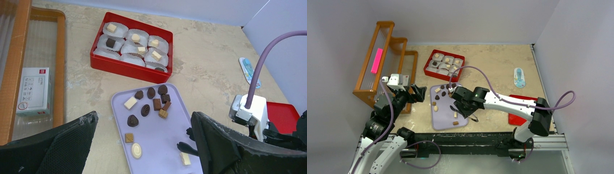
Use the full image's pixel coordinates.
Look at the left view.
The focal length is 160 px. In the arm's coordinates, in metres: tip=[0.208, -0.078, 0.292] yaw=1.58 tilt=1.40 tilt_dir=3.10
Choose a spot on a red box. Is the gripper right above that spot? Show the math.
Red box: pixel (130, 70)
Spot straight below the gripper: (118, 157)
Offset right in the image ≈ 0.002 m
Offset up in the image ≈ 0.238 m
Image right, in the arm's axes = (cos(yaw), sin(yaw)) = (cos(1.58), sin(1.58)) = (-0.009, 1.000)
Image up, in the arm's axes = (-sin(yaw), cos(yaw)) = (-1.000, -0.009)
Move = offset right · image right + offset up · image up = 0.002 · (-0.009, 1.000) + 0.238 · (-1.000, -0.009) = (-0.238, 0.000) m
New position = tip + move = (0.208, -0.078) + (-0.238, 0.000) = (-0.030, -0.078) m
Distance to move = √((-0.238)² + 0.000²) = 0.238 m
Lined up (within 0.02 m)? 0.238 ≥ 0.02, so no
